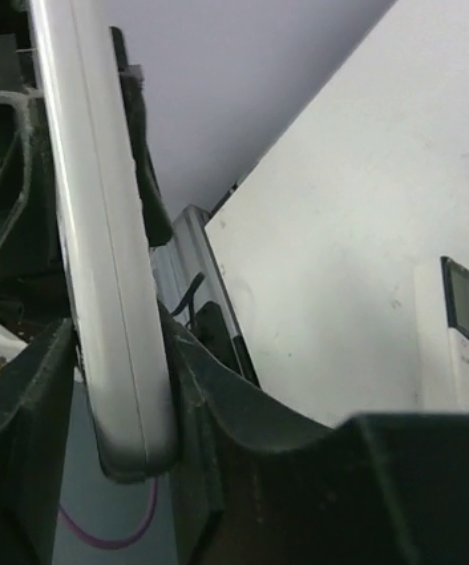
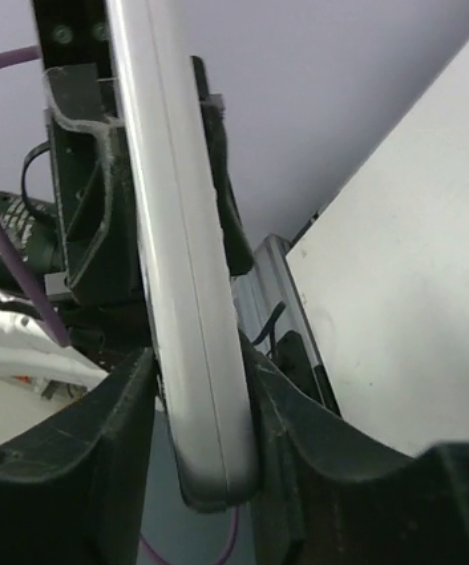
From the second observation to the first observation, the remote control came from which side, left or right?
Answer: right
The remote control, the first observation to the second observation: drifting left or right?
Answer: right
